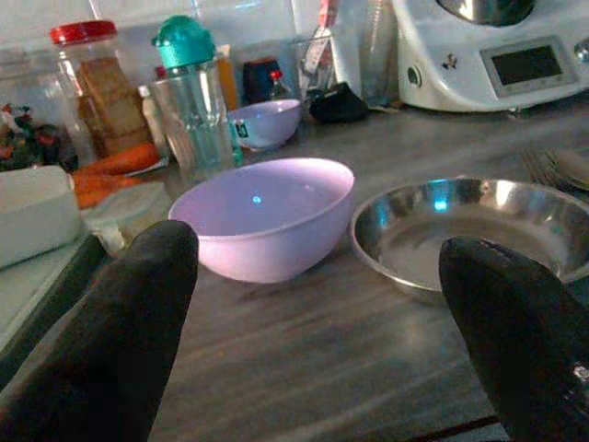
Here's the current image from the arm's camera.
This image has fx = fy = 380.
the lilac bowl at [267, 215] distance to camera	32 cm.
the point at [439, 85] distance to camera	55 cm.
the point at [232, 262] distance to camera	24 cm.
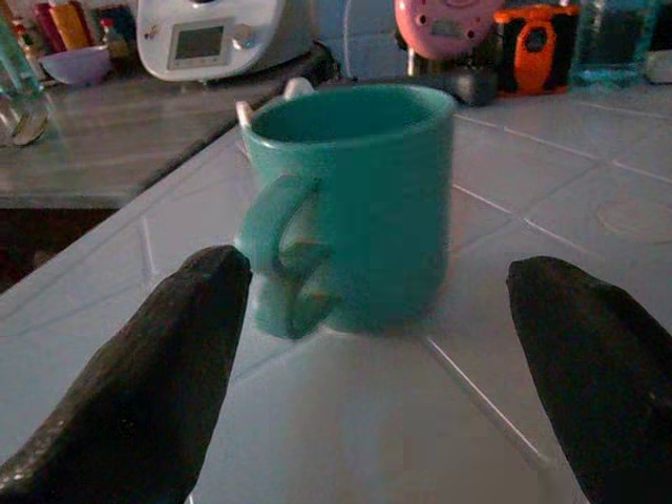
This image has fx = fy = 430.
the point at [307, 421] distance to camera	16 cm.
the mug at [368, 200] distance to camera	14 cm.
the point at [654, 67] distance to camera	44 cm.
